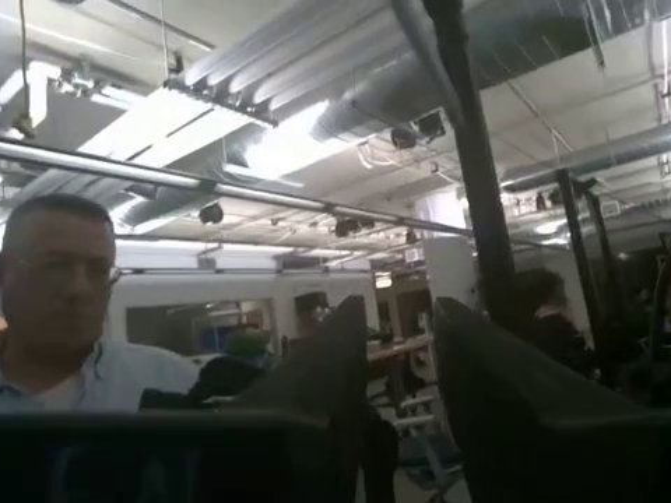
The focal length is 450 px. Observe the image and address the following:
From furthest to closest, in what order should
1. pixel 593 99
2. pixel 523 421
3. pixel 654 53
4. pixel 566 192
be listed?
pixel 593 99, pixel 654 53, pixel 566 192, pixel 523 421

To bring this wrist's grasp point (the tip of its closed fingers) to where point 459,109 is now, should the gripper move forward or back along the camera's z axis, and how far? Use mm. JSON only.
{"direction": "forward", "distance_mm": 473}

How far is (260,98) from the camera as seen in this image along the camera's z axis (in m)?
2.79

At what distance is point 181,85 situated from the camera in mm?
2537

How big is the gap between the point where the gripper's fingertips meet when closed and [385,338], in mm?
5017

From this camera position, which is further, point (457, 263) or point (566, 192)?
point (457, 263)

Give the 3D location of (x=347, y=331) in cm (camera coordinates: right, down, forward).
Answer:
(0.2, 1.5, 8.7)

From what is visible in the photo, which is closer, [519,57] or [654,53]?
[519,57]

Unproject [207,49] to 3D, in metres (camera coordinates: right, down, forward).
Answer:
(-0.753, -1.193, 2.718)

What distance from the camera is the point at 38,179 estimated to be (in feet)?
11.01

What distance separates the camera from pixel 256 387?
66mm

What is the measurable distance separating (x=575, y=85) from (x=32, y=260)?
3.86 meters

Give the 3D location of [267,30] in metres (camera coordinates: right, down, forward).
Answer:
(-0.341, -1.121, 2.314)

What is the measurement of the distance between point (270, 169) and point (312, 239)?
60.87 inches

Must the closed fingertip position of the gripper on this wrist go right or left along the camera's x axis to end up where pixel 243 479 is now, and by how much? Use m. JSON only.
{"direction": "left", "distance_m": 0.023}

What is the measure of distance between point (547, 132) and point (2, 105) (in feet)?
13.20

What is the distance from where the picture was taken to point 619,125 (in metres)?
3.98

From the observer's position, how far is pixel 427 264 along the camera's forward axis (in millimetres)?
5264

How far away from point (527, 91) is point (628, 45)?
0.71 m

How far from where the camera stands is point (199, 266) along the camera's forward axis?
4.94 metres

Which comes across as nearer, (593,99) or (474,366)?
(474,366)

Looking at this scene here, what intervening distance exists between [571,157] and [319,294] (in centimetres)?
290.6

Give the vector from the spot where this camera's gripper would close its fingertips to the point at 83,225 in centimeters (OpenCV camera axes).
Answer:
(-35.9, -5.4, 52.5)

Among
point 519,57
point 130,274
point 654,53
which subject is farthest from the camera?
point 130,274

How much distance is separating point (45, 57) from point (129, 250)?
8.312 ft

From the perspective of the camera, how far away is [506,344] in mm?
81

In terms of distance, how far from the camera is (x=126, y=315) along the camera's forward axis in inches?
183.44
